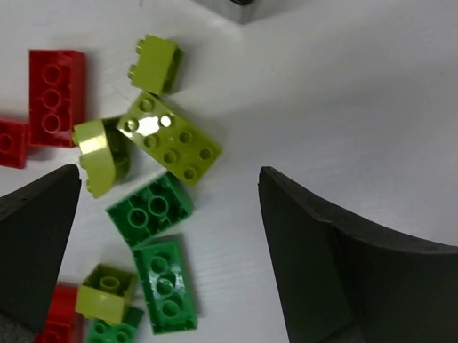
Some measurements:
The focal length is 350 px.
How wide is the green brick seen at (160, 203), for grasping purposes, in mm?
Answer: Edge to edge, the green brick seen at (160, 203) spans 30mm.
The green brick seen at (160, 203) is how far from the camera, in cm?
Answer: Relative to the camera, the green brick seen at (160, 203) sits at a depth of 22.7cm.
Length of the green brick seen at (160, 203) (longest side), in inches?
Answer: The longest side of the green brick seen at (160, 203) is approximately 2.0in.
